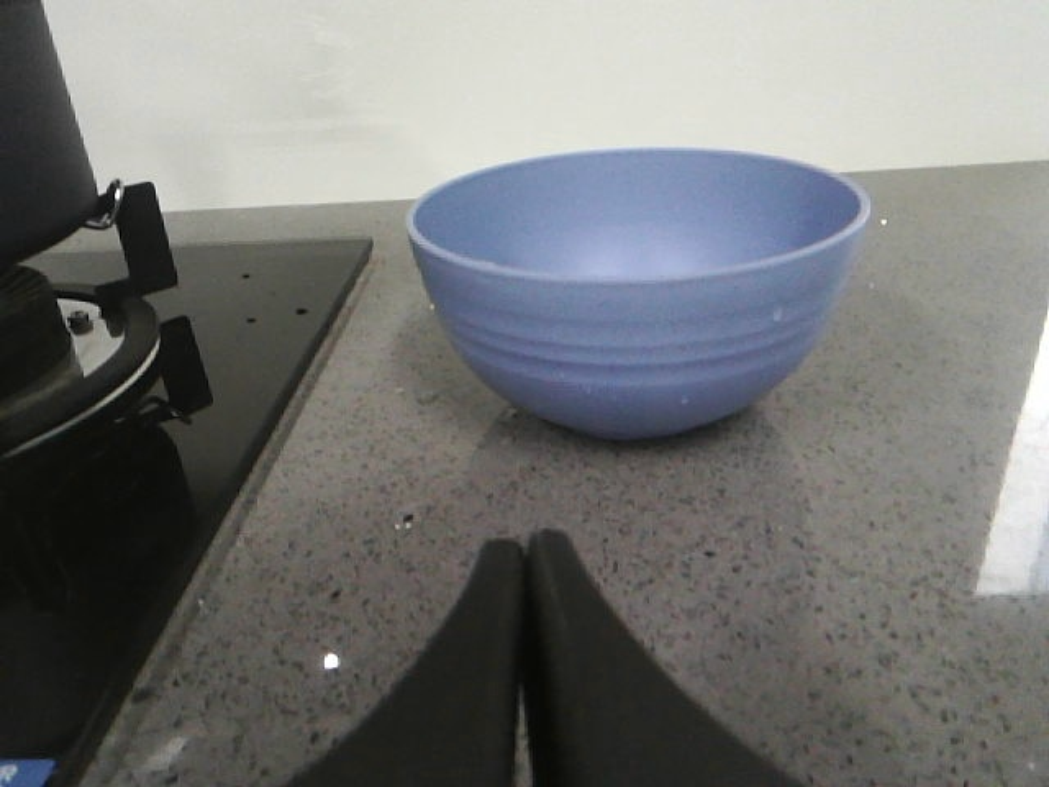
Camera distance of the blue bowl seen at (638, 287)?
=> 20 centimetres.
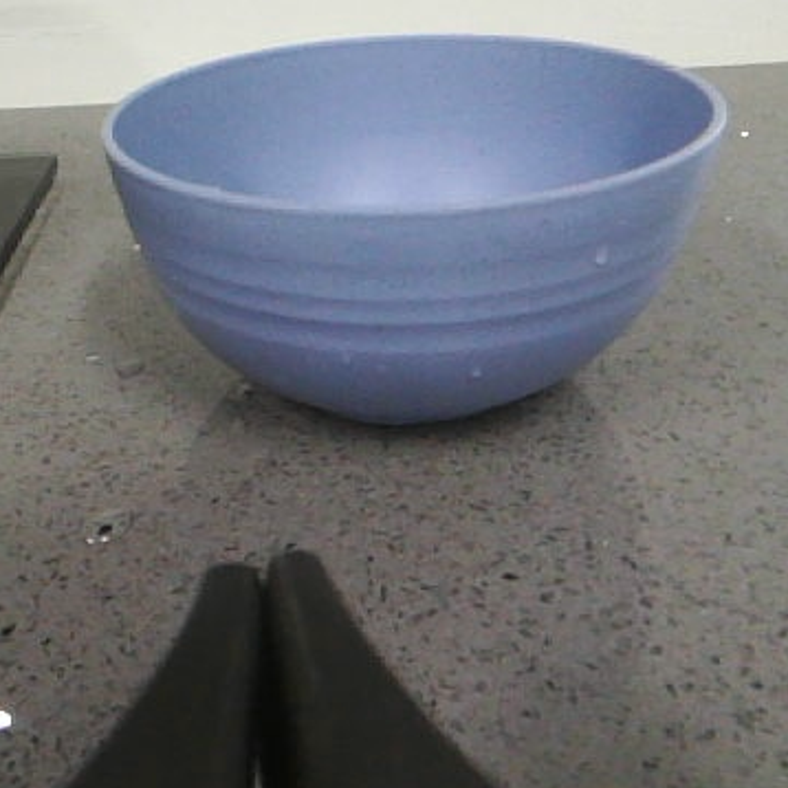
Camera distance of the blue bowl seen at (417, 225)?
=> 20 centimetres.
